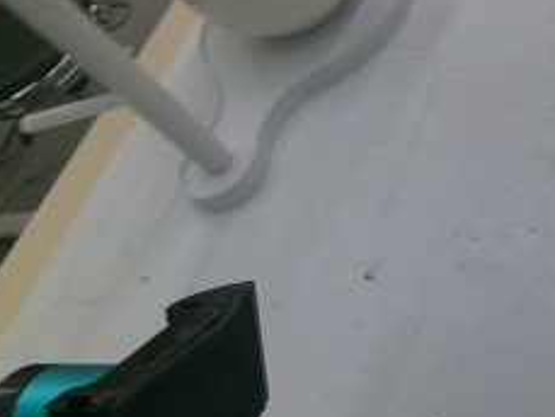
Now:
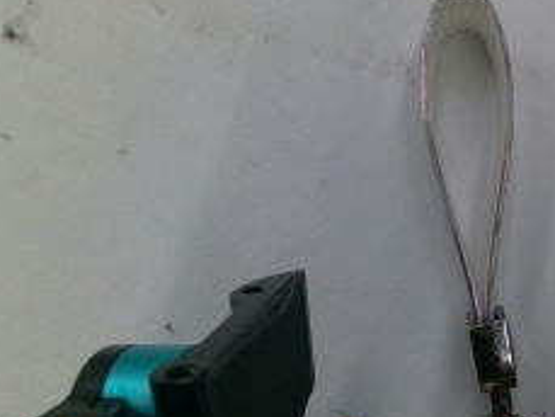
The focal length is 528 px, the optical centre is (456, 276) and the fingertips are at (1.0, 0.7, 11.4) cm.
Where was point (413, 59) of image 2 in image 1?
out of view
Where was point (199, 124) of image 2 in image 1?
[458, 315]
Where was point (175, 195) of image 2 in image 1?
[444, 351]
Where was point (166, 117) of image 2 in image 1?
[440, 312]
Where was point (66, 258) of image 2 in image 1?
[386, 386]
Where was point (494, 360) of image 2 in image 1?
out of view
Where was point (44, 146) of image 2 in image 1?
[378, 329]
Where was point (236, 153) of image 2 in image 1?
[477, 329]
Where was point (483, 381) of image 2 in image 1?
out of view
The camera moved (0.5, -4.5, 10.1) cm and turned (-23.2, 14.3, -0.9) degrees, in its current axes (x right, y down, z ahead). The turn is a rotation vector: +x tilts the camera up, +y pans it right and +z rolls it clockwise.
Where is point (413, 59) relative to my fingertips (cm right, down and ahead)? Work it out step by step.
Match in image 1: out of view, so can't triangulate
Estimated depth ≈ 13.6 cm
Right of the camera = (x - centre x) * depth / focal length = (413 - 456) * 13.6 / 528 = -1.1 cm
Down from the camera = (y - centre y) * depth / focal length = (59 - 276) * 13.6 / 528 = -5.6 cm
From the fingertips = (right, down, depth) - fingertips = (-1.1, -5.6, 13.6) - (1.0, 0.7, 11.4) = (-2.1, -6.3, 2.2) cm
Between the fingers? no
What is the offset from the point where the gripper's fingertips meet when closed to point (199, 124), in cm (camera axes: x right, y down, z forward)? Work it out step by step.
Match in image 1: (458, 315)
Lens distortion: small
With the camera's turn undone = (458, 315) rotated by (23.2, -14.3, 0.9) degrees = (319, 90)
Disparity in x = 319 - 199 = 120 px
Pixels from centre = 319 - 456 = -137 px
Depth = (focal length * move right - pixels from centre * move ahead) / disparity = (528 * 0.5 - (-137) * 10.1) / 120 = (264 - (-1383.7)) / 120 = 1647.7 / 120 = 13.7 cm
Right of the camera = (x - centre x) * depth / focal length = (199 - 456) * 13.7 / 528 = -6.7 cm
Down from the camera = (y - centre y) * depth / focal length = (124 - 276) * 13.7 / 528 = -3.9 cm
From the fingertips = (right, down, depth) - fingertips = (-6.7, -3.9, 13.7) - (1.0, 0.7, 11.4) = (-7.7, -4.6, 2.3) cm
Between the fingers? no
